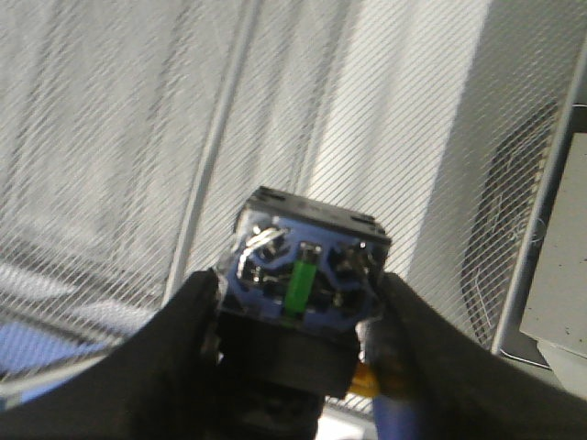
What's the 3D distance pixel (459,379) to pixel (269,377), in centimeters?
about 4.5 centimeters
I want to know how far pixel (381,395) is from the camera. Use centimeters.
about 10.5 centimeters
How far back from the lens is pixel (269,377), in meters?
about 0.100 meters
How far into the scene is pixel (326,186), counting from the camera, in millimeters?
about 325 millimeters
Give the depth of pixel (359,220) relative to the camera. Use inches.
about 4.4 inches
